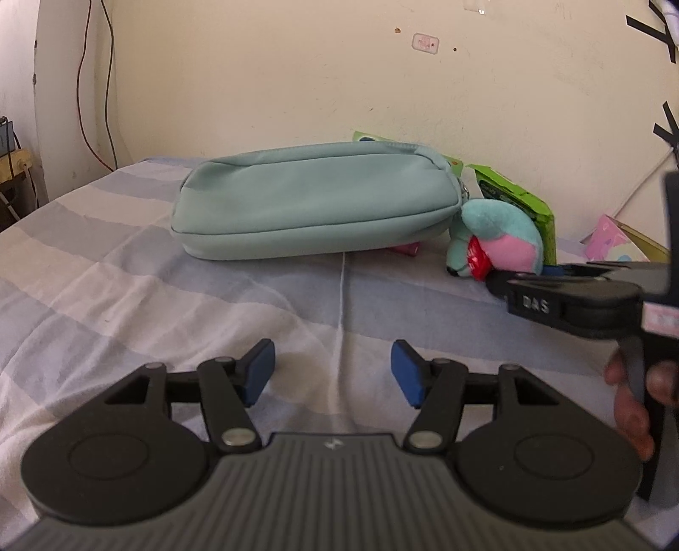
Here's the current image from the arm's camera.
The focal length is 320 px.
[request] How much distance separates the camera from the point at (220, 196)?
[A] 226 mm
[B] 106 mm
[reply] A
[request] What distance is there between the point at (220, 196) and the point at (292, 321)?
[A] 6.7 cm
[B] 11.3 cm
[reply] B
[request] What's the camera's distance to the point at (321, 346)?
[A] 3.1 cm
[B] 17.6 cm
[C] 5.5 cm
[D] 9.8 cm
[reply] B
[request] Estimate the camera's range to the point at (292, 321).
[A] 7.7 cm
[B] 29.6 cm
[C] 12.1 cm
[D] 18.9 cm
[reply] D
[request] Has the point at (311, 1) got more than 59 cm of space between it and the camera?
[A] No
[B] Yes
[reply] A
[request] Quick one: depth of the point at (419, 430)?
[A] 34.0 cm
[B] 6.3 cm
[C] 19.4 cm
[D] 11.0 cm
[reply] B
